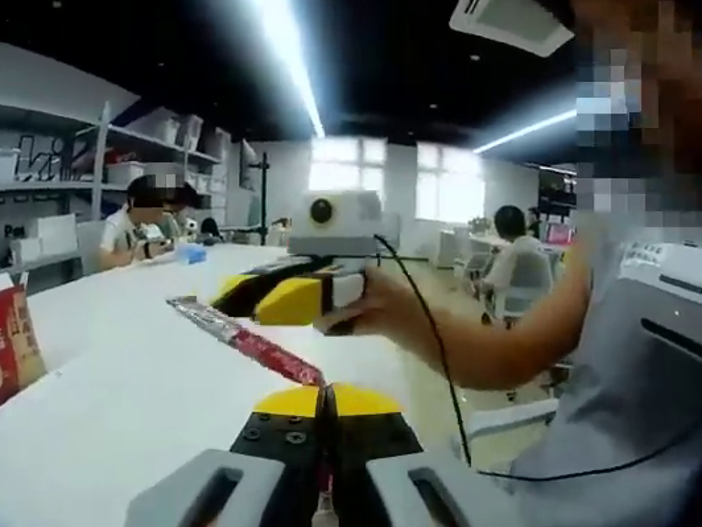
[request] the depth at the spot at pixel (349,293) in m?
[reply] 0.22m
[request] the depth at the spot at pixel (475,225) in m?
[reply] 4.69m
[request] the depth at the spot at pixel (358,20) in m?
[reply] 1.77m
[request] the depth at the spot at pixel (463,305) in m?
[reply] 3.15m
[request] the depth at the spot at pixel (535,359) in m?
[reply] 0.30m
